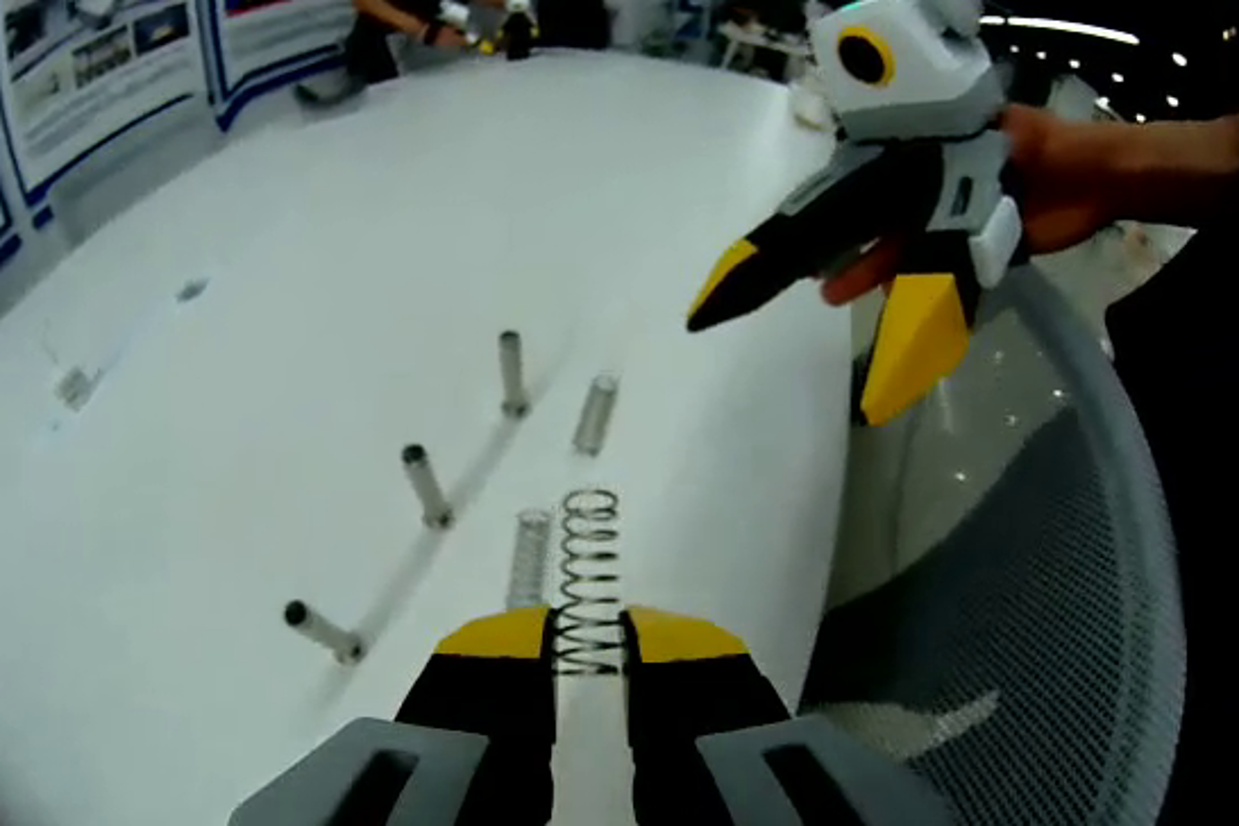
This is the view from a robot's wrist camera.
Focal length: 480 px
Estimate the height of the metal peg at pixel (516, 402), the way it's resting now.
~57 millimetres
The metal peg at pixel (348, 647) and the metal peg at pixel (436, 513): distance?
~81 millimetres
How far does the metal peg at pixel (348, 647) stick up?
~59 millimetres
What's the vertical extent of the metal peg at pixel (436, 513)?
~58 millimetres
